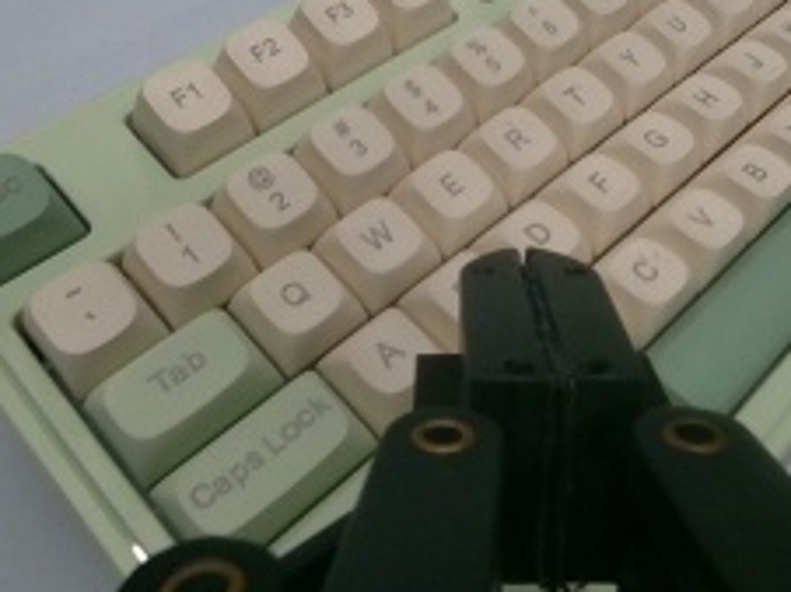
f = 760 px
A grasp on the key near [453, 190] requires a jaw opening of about 0.7 inches.
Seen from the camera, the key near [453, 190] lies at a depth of 5.8 inches.
